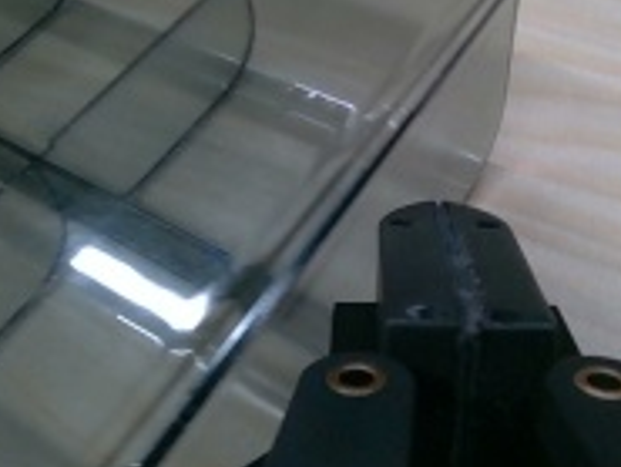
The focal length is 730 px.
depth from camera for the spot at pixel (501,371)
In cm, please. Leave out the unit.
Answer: 7.3
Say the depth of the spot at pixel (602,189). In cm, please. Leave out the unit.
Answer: 14.2
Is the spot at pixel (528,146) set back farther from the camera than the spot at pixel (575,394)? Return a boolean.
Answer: true
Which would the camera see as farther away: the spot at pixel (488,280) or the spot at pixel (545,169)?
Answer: spot at pixel (545,169)
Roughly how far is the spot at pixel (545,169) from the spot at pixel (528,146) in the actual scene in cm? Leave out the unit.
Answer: 0.7
